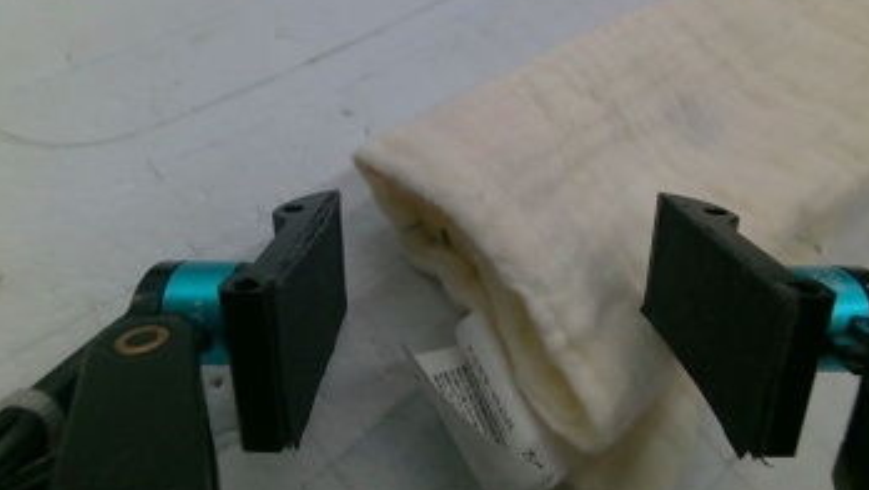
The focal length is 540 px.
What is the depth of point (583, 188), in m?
0.10
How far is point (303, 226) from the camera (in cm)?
7.9
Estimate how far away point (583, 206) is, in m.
0.10
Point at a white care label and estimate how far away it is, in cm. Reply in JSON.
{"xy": [468, 386], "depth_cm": 8.4}
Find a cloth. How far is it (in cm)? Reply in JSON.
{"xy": [755, 96], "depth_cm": 13.5}
